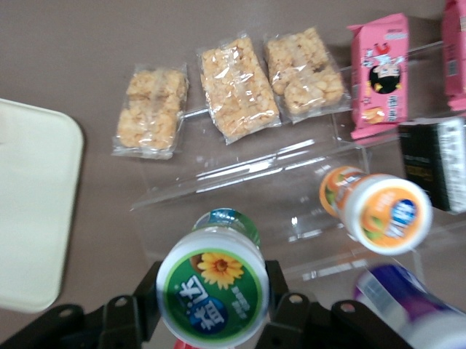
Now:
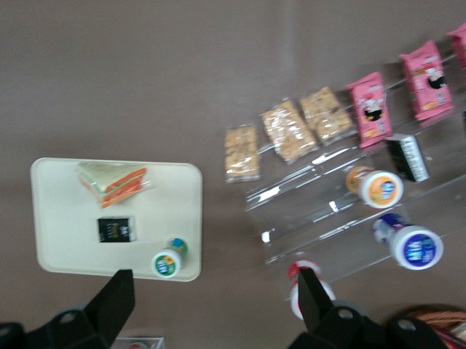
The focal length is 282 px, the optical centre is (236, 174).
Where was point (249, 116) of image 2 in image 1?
[183, 56]
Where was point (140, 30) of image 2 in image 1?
out of view
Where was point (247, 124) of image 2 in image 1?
[175, 67]
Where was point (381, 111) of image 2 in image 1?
[398, 79]
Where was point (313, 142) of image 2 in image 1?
[274, 112]
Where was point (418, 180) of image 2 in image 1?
[454, 209]
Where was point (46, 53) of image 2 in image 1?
out of view
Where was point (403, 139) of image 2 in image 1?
[443, 123]
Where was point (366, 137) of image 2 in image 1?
[364, 121]
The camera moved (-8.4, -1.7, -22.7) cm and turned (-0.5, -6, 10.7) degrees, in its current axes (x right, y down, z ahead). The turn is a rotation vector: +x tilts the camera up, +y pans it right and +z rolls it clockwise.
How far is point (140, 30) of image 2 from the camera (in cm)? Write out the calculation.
Match in image 1: out of view, so can't triangulate
Depth by eye ≈ 56.0 cm
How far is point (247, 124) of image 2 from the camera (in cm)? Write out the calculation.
Match in image 1: (175, 67)
Lens distortion: small
Corrected for the turn = (175, 67) rotated by (0.5, 6, -10.7) degrees = (186, 77)
Shift in x = 186 - 247 = -61 px
Pixels from centre = 186 - 236 = -50 px
Depth = (focal length · move right - pixels from centre · move ahead) / shift = (282 · (-8.4) - (-50) · (-22.7)) / (-61) = (-2368.8 - 1135) / (-61) = -3503.8 / (-61) = 57.4 cm
